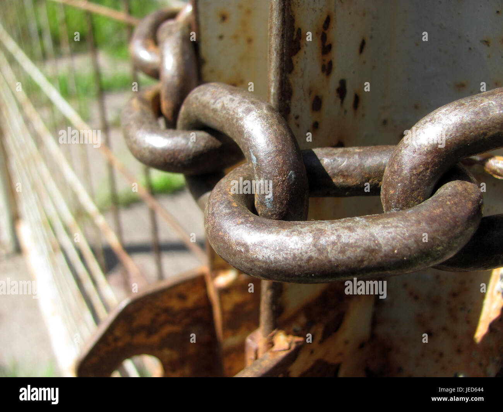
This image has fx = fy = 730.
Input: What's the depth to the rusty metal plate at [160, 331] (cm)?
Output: 23 centimetres
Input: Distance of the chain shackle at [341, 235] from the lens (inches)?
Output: 6 inches
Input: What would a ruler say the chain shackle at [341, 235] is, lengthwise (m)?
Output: 0.05 metres
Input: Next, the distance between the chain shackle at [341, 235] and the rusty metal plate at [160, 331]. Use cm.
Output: 11 centimetres
